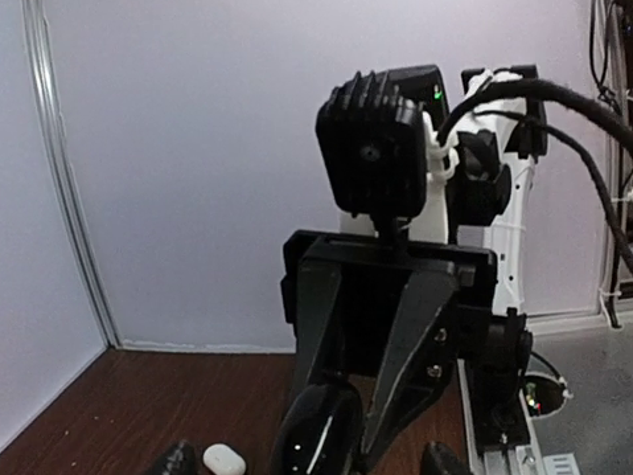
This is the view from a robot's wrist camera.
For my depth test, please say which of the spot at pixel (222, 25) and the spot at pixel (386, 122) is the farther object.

The spot at pixel (222, 25).

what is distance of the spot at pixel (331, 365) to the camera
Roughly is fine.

186 mm.

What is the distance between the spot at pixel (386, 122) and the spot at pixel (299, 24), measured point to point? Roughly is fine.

600 mm.

